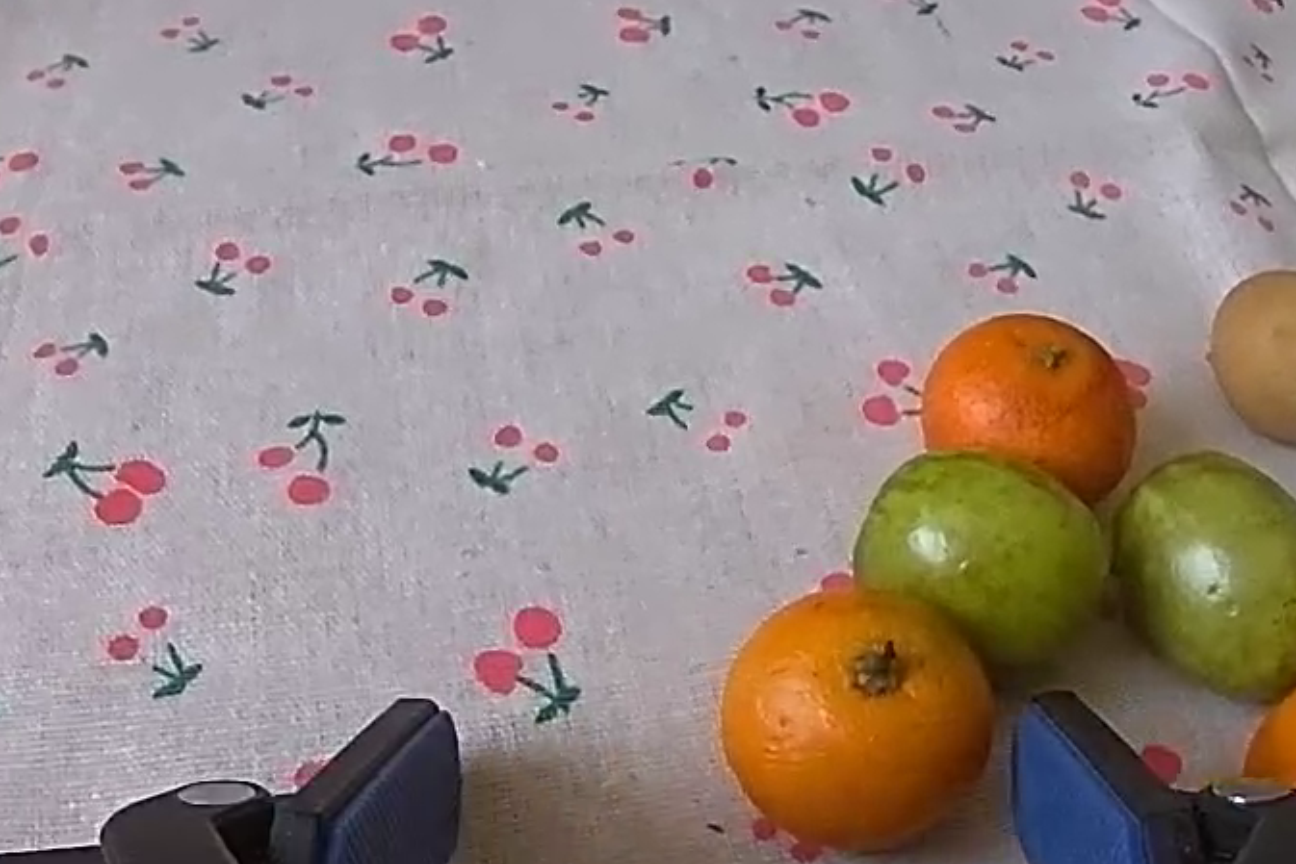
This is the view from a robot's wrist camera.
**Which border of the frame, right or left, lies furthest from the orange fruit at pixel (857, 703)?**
Left.

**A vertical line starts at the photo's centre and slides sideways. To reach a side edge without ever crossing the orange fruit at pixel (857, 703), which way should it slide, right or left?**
Left.

